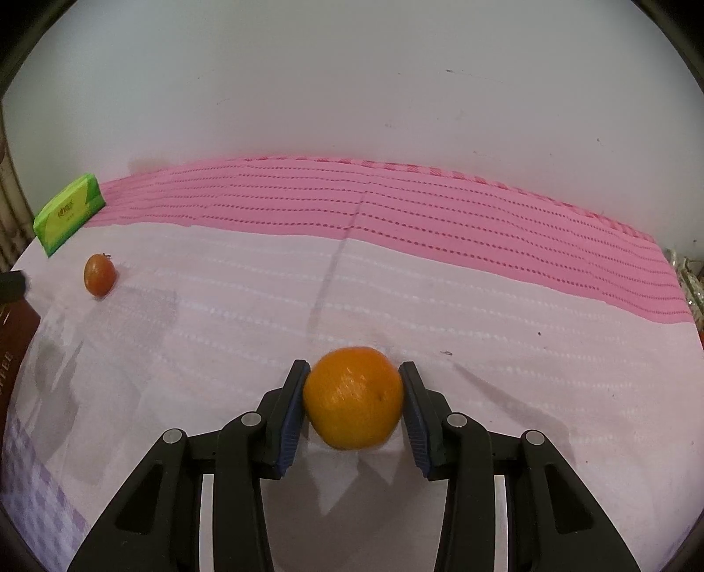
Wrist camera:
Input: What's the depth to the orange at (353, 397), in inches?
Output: 3.6 in, roughly.
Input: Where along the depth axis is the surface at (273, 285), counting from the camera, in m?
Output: I'd estimate 0.161 m.
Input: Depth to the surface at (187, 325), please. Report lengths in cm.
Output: It's roughly 14.1 cm from the lens.
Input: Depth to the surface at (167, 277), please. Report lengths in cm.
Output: Estimated at 16.6 cm.
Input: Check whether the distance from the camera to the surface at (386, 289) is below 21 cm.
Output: yes
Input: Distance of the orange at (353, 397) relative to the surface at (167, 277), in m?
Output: Somewhere around 0.165 m.
